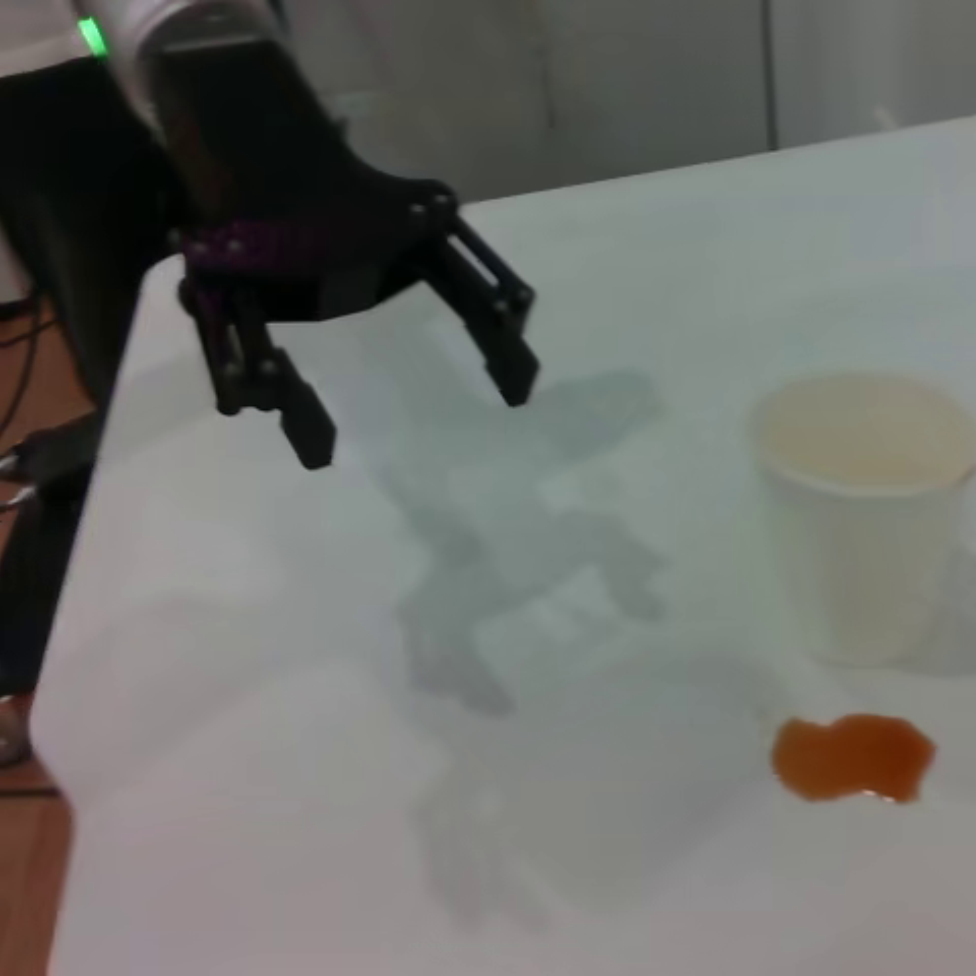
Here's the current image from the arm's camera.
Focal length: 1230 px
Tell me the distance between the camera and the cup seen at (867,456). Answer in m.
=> 0.413 m.
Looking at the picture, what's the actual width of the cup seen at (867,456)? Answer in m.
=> 0.060 m.
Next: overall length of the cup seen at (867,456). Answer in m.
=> 0.099 m.
